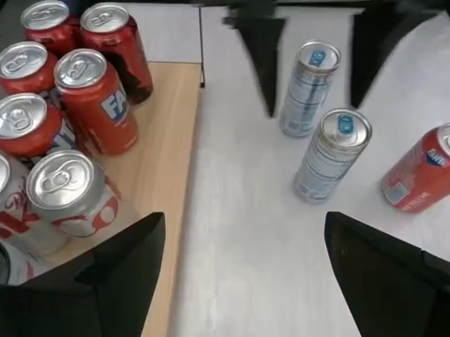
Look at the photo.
Operator: I'd like to know the width of the pale can at pixel (73, 195). Use centimetres. Digits only.
Robot: 7.5
Operator: width of the silver can at pixel (341, 136)? Use centimetres. Digits only.
Robot: 4.9
Operator: Find which of the silver can at pixel (341, 136) and the pale can at pixel (73, 195) lies farther from the camera.
Robot: silver can
